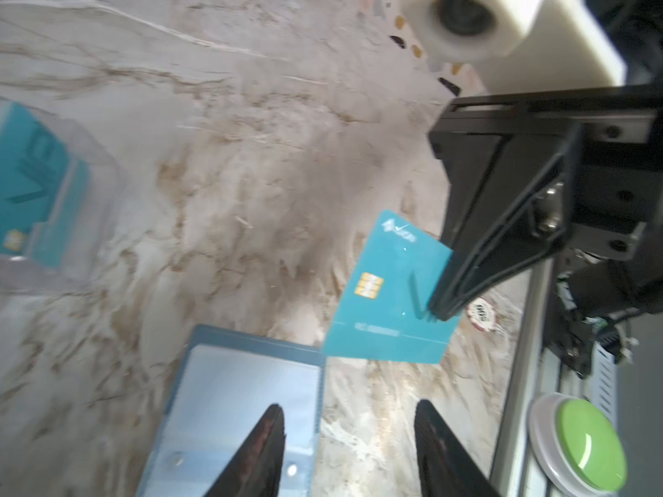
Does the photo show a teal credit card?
Yes
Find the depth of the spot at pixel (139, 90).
296 mm
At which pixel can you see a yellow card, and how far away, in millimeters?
I can't spot any yellow card.
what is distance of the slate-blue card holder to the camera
197 mm
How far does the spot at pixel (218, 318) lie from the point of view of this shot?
222 mm
